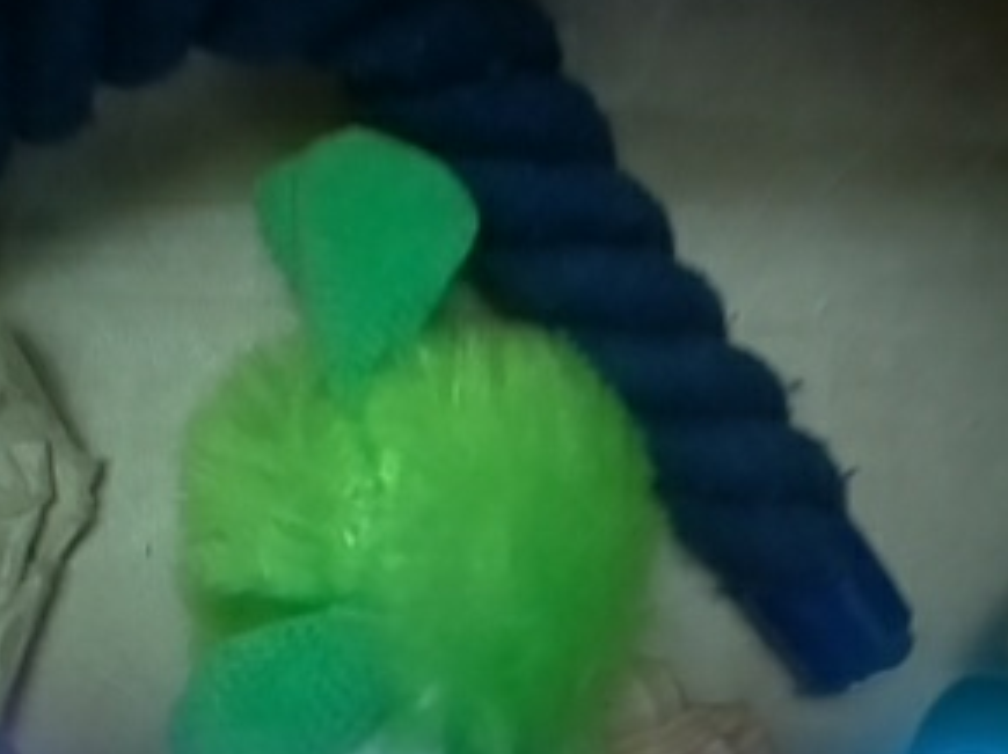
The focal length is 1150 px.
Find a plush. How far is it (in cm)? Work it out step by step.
Location: (418, 502)
Endpoints: (186, 557), (621, 667)
Span in the image = √((621 - 186)² + (667 - 557)²) = 449 px
True span ≈ 3.6 cm
Depth = focal length · true span / span in the image = 1150 · 3.6 / 449 = 9.2 cm
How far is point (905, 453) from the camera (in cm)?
12.4
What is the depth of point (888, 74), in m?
0.117
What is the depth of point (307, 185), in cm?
9.8
